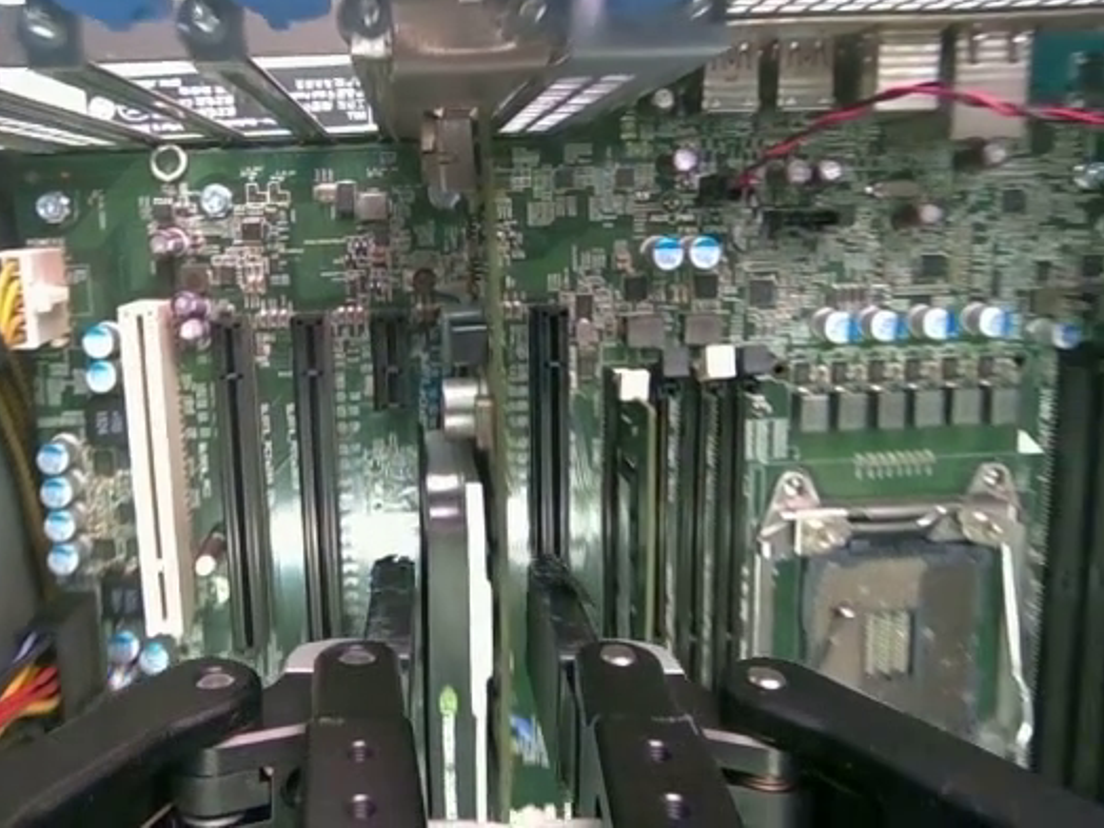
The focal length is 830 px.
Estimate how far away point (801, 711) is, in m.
0.091
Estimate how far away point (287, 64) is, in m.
0.113
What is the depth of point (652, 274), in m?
0.216
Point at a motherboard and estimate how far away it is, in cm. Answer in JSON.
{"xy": [772, 397], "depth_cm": 22.1}
